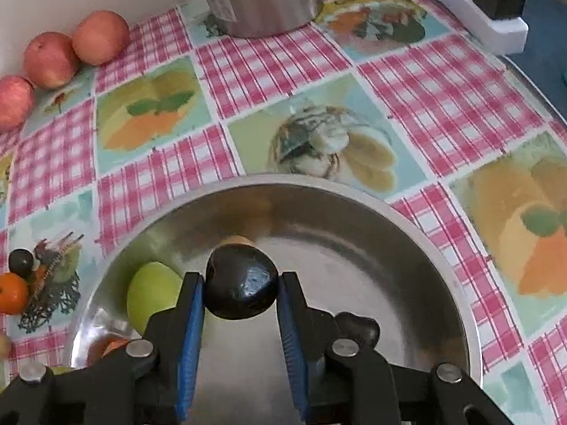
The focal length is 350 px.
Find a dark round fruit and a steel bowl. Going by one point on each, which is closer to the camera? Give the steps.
Dark round fruit: pixel (241, 283), depth ≈ 11.2 cm
Steel bowl: pixel (421, 252), depth ≈ 15.8 cm
Compare the depths: 11.2 < 15.8
Closer to the camera: dark round fruit
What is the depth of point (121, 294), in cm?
21.5
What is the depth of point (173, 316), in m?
0.094
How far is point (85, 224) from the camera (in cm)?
27.8
